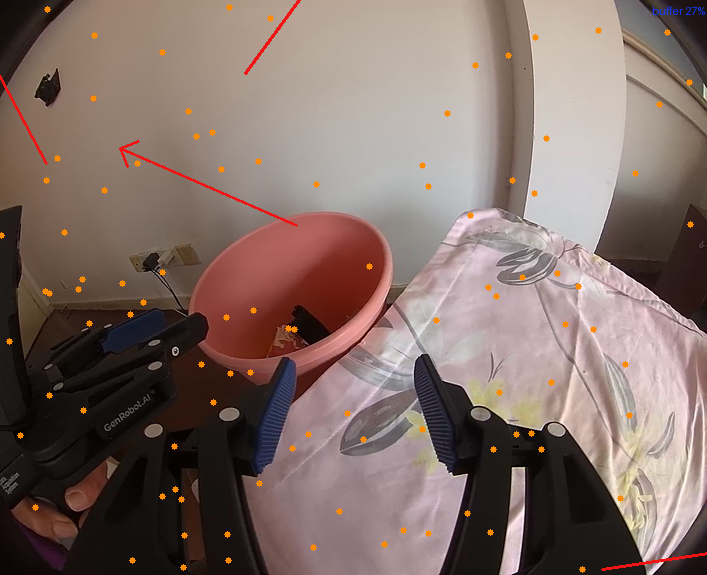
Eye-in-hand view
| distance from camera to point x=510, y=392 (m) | 0.174 |
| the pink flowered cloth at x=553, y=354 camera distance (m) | 0.185 |
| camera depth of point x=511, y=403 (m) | 0.168 |
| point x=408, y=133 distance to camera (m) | 0.526 |
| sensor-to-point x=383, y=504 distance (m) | 0.135 |
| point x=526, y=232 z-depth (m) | 0.284 |
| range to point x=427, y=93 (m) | 0.452 |
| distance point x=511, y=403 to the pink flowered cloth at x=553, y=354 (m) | 0.064 |
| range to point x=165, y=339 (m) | 0.120 |
